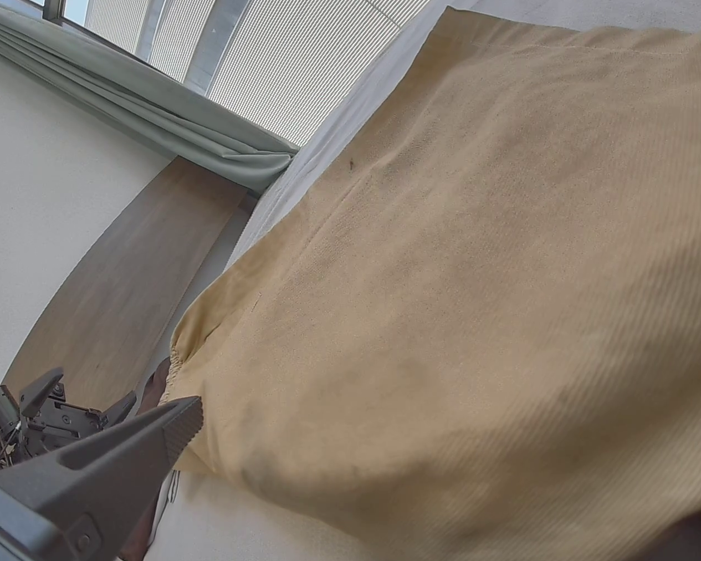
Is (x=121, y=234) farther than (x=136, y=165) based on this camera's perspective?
No

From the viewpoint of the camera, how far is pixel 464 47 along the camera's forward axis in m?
0.126

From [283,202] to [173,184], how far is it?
0.881m

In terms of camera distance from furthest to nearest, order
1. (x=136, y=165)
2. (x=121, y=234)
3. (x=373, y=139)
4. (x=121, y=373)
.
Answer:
(x=136, y=165) > (x=121, y=234) > (x=121, y=373) > (x=373, y=139)

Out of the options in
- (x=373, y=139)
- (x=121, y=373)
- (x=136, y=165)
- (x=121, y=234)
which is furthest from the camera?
(x=136, y=165)

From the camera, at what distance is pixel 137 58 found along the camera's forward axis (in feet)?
2.881

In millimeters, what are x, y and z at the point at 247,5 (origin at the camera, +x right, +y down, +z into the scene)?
(-370, -1011, 738)

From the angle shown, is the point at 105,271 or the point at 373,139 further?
the point at 105,271

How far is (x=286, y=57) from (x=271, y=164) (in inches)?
17.28

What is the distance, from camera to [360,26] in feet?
2.593

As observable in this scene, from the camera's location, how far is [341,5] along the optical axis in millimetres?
735

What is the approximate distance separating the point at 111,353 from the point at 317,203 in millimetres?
926

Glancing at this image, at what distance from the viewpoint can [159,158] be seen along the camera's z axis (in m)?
1.113

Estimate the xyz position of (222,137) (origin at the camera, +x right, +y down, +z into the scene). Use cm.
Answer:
(-54.3, -60.5, 105.9)

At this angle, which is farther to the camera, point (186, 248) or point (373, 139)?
point (186, 248)

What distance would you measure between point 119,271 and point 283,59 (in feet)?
3.284

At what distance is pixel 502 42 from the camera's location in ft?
0.356

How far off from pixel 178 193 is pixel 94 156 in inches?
17.57

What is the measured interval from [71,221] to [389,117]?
4.048 ft

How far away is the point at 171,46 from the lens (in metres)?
0.865

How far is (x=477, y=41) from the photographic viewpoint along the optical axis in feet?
0.387

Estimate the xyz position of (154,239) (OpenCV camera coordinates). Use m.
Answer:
(-0.751, -0.149, 0.950)

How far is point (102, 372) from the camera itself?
0.675 m
